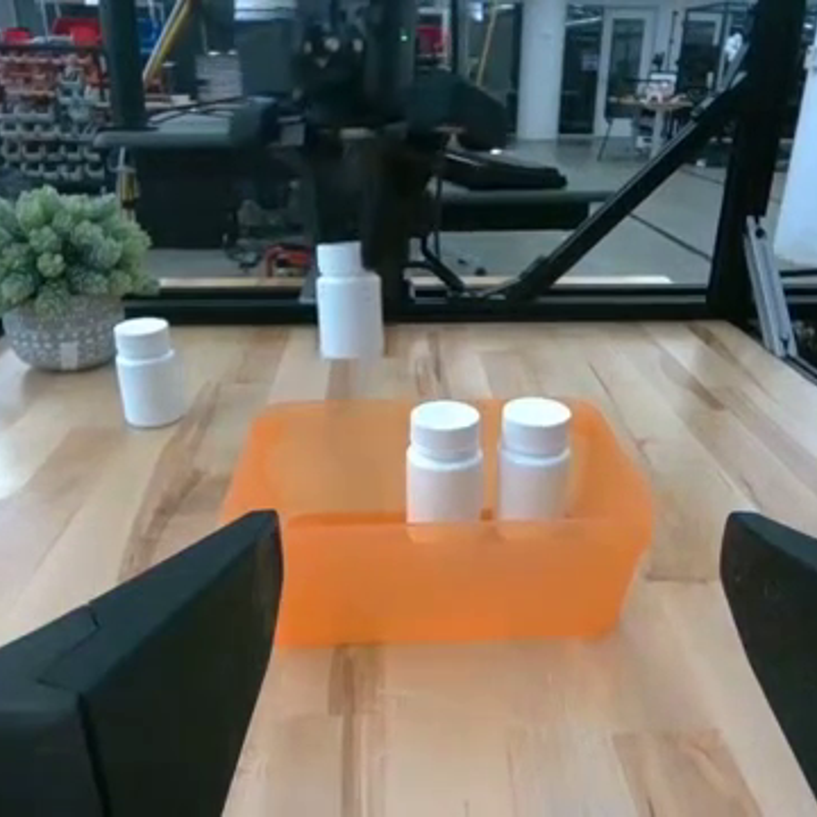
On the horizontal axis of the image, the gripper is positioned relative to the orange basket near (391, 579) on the right.
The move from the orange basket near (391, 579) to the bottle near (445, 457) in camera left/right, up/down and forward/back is 1.0 inches right, 2.1 inches up and 1.5 inches forward.
